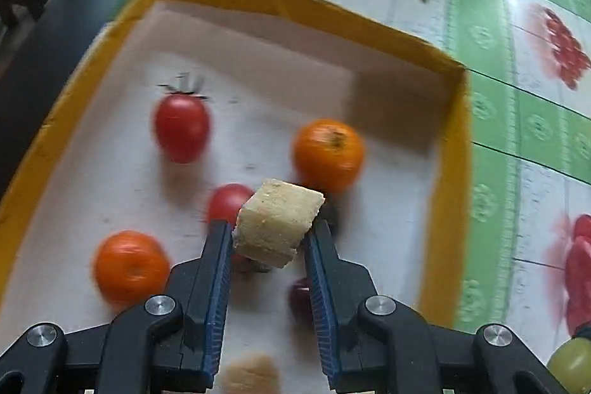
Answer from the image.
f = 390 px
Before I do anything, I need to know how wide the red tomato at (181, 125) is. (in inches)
1.0
